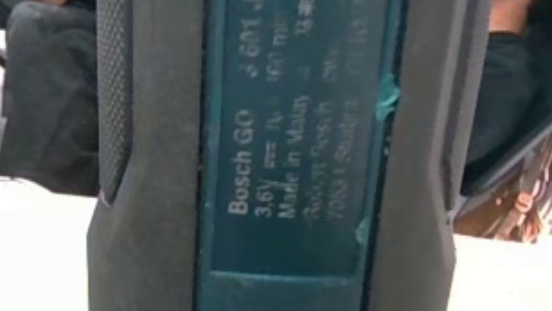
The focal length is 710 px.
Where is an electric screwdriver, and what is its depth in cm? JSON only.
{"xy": [286, 105], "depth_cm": 5.8}
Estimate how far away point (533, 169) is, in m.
1.188
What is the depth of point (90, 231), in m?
0.071
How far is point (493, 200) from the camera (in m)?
1.216
